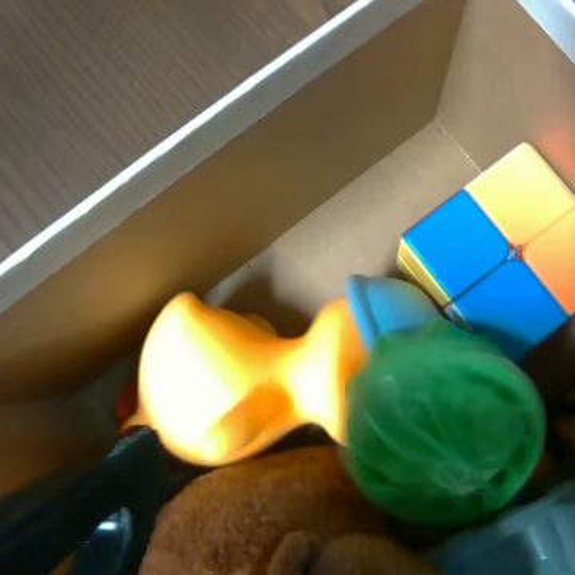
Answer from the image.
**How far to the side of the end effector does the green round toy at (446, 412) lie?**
right 19 millimeters

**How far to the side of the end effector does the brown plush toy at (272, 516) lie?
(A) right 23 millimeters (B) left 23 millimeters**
B

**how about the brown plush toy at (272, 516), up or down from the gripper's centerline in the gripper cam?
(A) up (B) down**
B

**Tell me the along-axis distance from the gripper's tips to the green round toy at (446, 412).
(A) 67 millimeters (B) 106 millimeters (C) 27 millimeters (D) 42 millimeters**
C

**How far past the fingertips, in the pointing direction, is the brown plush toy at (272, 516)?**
22 millimeters

